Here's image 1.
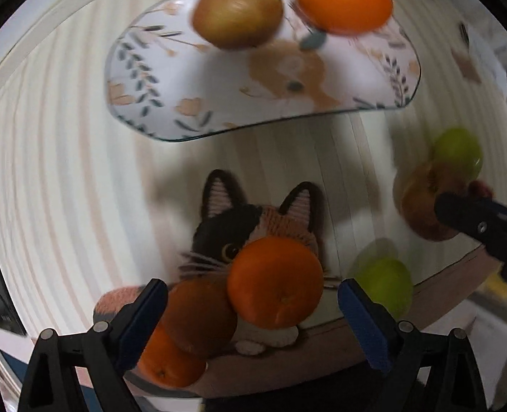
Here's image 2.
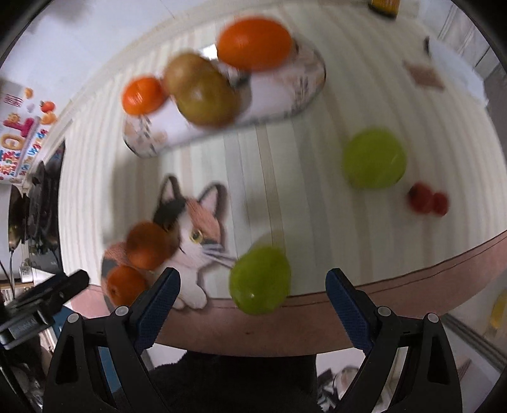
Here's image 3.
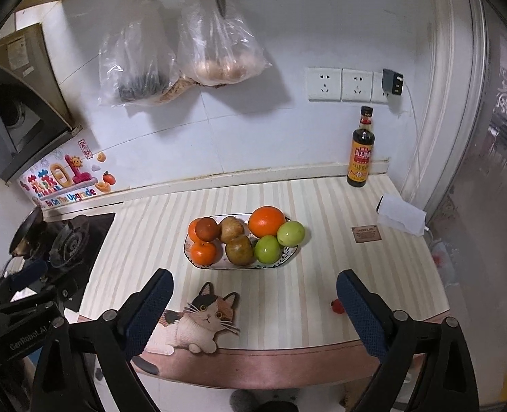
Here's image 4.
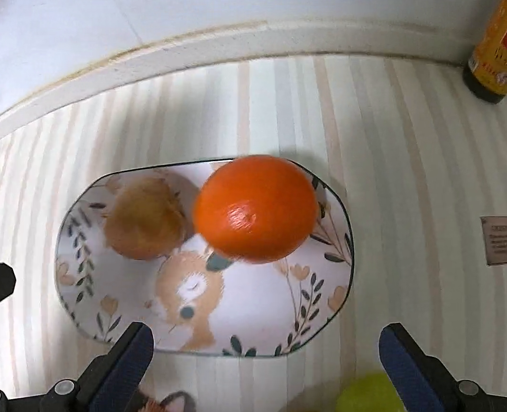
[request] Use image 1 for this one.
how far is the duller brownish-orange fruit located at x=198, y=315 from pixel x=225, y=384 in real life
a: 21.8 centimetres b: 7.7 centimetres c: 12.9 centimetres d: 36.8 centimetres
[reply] c
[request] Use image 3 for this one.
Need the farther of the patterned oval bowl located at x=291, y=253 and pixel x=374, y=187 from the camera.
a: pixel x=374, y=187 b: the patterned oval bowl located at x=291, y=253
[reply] a
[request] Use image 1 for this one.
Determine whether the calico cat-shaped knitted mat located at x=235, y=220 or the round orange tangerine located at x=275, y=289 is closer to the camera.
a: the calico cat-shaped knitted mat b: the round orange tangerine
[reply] b
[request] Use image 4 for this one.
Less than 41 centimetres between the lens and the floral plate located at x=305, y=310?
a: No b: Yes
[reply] b
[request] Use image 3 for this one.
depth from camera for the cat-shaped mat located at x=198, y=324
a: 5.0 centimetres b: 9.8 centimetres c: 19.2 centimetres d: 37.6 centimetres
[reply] d
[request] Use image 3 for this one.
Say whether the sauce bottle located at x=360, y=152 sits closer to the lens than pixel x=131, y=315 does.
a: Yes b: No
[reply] b
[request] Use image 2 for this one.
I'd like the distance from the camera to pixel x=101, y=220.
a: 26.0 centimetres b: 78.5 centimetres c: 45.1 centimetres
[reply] a
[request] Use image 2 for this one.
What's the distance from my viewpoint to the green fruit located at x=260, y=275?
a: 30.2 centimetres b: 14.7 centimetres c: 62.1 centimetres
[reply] b
